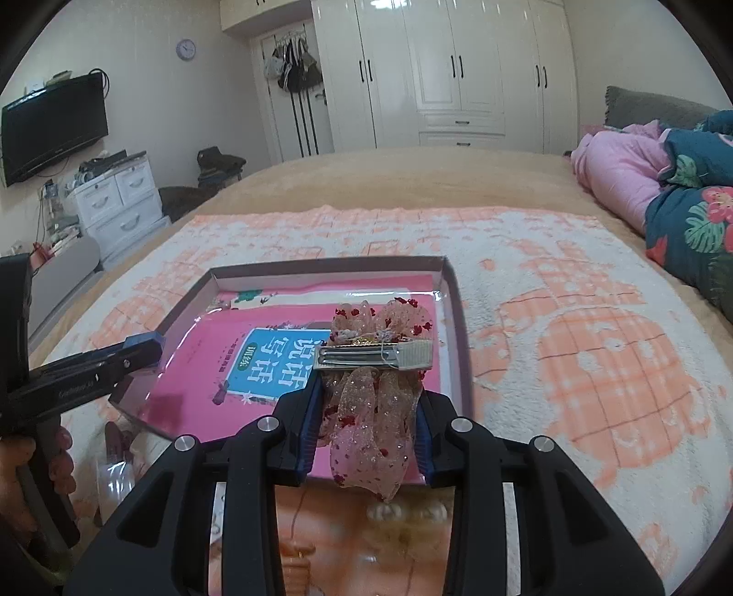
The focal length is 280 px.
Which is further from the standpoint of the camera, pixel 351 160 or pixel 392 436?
pixel 351 160

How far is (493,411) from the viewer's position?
17.7 centimetres

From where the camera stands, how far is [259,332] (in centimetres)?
27.8

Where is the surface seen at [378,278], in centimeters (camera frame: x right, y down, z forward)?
(1.6, -2.5, 31.0)

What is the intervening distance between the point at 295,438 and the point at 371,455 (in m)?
0.029

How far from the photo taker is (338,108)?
2.113 m

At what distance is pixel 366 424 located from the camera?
0.090 meters

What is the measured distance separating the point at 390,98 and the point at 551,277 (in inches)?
95.75

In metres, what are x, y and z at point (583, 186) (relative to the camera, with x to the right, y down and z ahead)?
(0.750, -0.393, 0.678)

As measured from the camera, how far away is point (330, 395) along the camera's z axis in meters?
0.103

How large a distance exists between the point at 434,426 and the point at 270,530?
5.4cm

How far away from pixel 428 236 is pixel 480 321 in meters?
0.189

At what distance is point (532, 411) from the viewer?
0.168 meters

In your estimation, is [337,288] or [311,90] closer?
[337,288]

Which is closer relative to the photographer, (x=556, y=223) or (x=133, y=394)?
(x=133, y=394)

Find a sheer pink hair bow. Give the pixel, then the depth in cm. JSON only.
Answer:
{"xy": [380, 330], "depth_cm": 11.7}

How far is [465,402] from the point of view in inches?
6.33

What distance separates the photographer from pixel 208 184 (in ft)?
6.209
